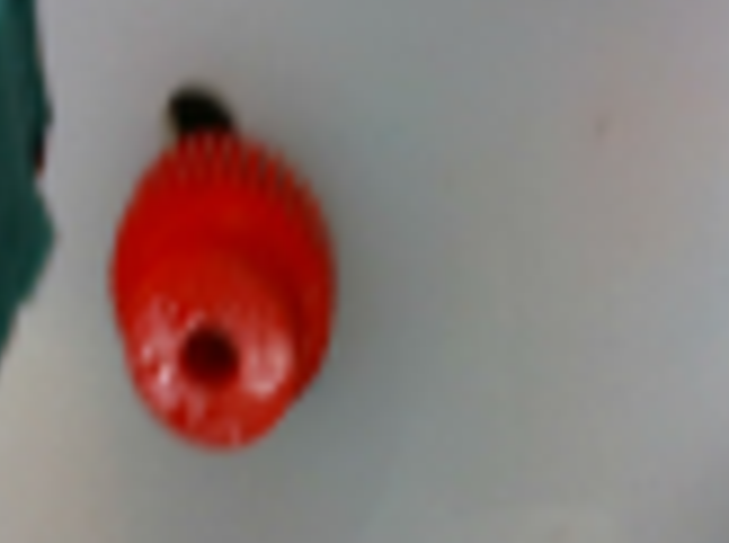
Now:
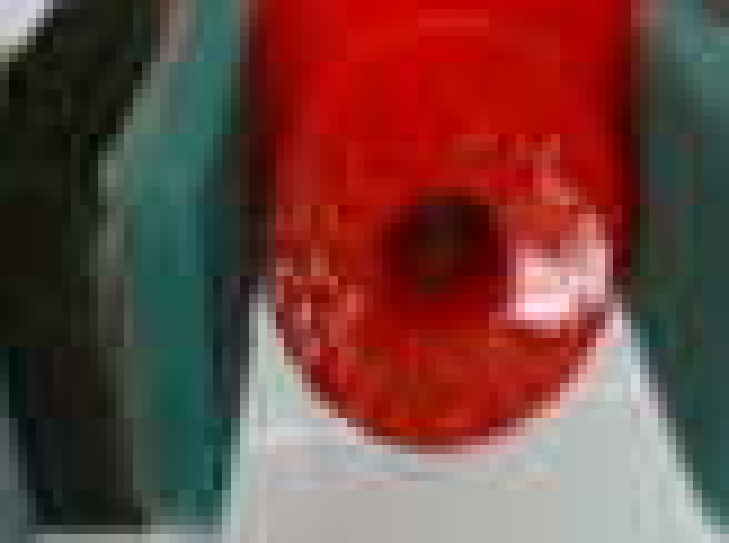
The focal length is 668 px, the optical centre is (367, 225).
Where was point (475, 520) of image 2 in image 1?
out of view
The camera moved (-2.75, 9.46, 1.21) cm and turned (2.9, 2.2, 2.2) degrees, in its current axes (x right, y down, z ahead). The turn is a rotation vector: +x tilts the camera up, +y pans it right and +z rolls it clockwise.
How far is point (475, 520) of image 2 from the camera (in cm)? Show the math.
Match in image 1: out of view, so can't triangulate
Estimated depth ≈ 33.7 cm
